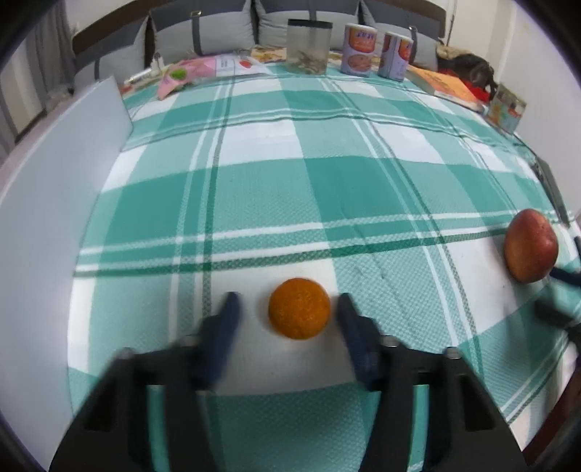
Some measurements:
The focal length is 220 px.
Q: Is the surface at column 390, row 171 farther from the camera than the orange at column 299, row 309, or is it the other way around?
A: Probably the surface at column 390, row 171.
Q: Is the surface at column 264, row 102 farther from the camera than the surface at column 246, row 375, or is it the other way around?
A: Probably the surface at column 264, row 102.
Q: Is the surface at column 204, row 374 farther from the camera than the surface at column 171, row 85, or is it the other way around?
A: Probably the surface at column 171, row 85.
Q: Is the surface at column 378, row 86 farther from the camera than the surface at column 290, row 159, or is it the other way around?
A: Probably the surface at column 378, row 86.
